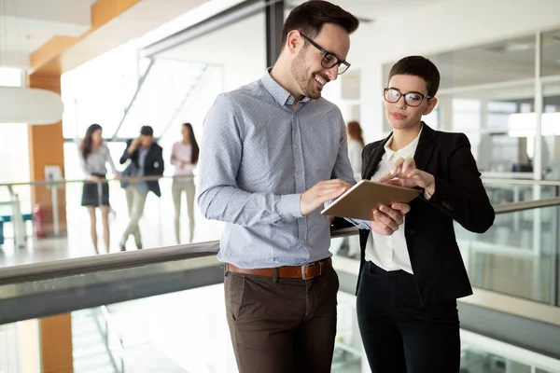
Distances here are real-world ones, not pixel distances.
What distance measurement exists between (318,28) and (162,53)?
35.3ft

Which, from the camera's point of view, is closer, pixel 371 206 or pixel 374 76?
pixel 371 206

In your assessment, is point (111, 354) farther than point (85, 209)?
No

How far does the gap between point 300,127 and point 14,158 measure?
30.1 ft

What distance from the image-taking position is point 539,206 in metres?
2.87

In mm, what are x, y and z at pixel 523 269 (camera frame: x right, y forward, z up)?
(2296, 4656, -780)

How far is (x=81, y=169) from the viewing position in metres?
6.99

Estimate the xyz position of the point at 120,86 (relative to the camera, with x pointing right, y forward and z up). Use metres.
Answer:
(-3.52, 10.91, 2.22)

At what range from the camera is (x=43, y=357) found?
1372 mm

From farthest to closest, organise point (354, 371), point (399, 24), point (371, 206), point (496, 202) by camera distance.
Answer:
point (399, 24), point (496, 202), point (354, 371), point (371, 206)

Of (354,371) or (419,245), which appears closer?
(419,245)

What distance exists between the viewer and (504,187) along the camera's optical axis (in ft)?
20.0

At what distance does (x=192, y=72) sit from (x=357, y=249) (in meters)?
10.9

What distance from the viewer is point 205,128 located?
135 cm

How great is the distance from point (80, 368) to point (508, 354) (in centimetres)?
322

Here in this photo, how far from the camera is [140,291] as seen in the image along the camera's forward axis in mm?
1505

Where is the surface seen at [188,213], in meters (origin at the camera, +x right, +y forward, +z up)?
(-1.34, 7.17, -0.39)

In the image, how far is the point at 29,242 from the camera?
706cm

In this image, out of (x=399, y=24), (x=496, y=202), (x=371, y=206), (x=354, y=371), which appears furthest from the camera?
(x=399, y=24)

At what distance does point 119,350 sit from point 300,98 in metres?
0.96

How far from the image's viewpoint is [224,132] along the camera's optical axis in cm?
133

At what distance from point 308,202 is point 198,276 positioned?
64cm

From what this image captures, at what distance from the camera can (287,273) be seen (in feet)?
4.56
